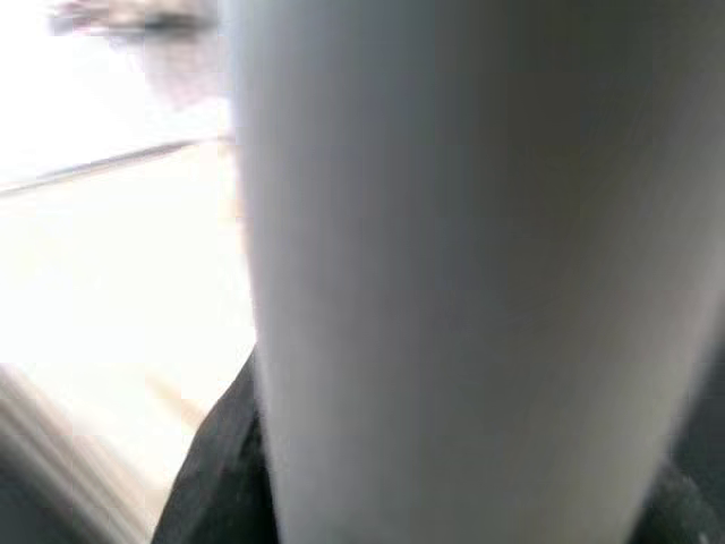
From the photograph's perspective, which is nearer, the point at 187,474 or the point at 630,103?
the point at 630,103

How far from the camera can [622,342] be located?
4.8 cm

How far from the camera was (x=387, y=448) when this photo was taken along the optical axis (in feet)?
0.18

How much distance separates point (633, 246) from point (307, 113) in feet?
0.11

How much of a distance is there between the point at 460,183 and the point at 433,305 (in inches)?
0.49

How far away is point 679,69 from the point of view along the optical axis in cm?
3.8

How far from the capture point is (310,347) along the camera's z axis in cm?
5.4

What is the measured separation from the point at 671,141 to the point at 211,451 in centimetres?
6.4

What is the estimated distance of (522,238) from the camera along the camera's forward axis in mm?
42

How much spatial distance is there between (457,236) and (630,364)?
26 millimetres

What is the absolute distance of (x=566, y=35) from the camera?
1.41 inches

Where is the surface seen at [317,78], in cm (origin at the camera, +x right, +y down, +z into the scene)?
(-0.4, -1.7, 4.0)

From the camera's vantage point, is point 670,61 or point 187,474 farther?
point 187,474

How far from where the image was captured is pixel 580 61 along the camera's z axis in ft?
0.12

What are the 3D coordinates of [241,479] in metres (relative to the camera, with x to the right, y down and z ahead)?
(-0.016, 0.028, 0.061)

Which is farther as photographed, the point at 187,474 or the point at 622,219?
the point at 187,474

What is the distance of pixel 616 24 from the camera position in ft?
0.12

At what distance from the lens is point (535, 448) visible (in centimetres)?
5.5

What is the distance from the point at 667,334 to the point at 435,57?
0.04m

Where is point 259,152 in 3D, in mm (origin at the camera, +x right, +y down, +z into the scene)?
(-11, -12, 48)
